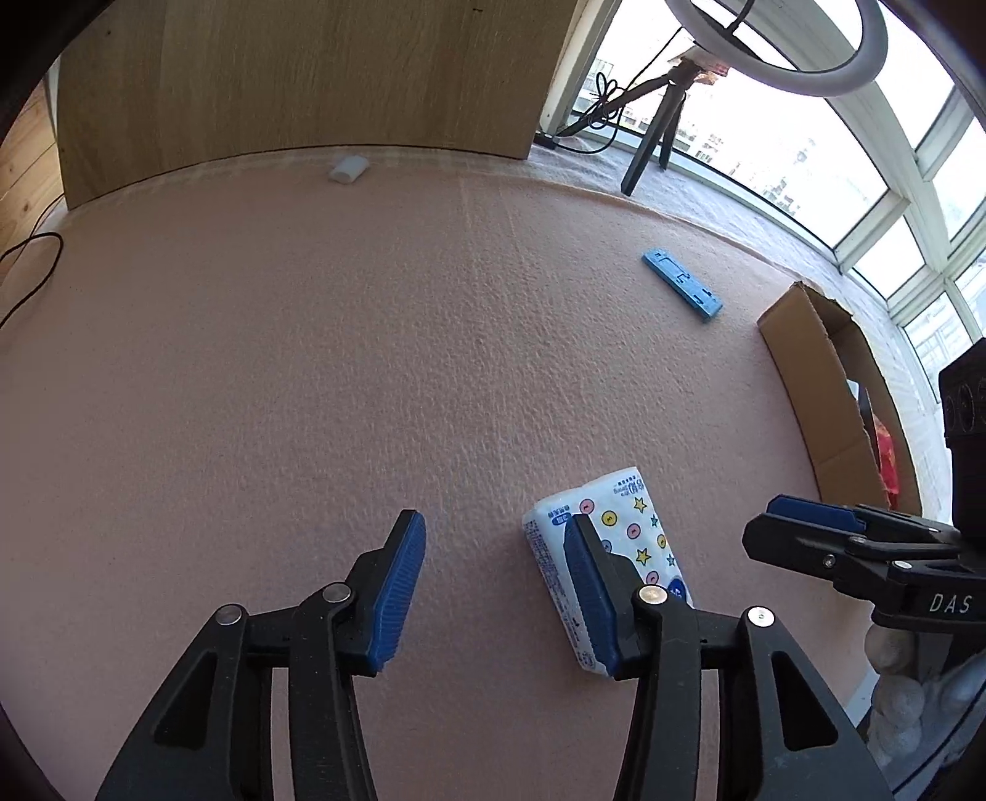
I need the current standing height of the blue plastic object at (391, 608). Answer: ~0.074 m
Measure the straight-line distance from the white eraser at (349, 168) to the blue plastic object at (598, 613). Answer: ~0.313 m
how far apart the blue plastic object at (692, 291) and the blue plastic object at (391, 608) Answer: ~0.306 m
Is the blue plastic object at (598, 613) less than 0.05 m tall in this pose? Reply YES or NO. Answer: NO
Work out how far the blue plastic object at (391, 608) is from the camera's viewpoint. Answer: ~0.079 m
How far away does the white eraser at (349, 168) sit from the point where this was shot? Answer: ~0.228 m
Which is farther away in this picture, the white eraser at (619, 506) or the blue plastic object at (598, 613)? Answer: the white eraser
